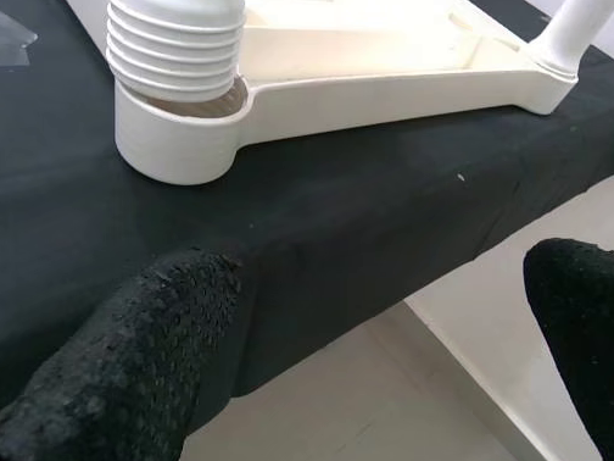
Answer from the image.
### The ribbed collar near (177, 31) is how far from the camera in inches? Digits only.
7.0

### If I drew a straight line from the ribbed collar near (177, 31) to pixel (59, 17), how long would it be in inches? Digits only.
5.8

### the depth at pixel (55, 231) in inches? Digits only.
7.5

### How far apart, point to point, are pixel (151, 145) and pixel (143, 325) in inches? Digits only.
6.1

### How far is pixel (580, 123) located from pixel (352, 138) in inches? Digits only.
11.2

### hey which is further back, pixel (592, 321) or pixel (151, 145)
pixel (151, 145)

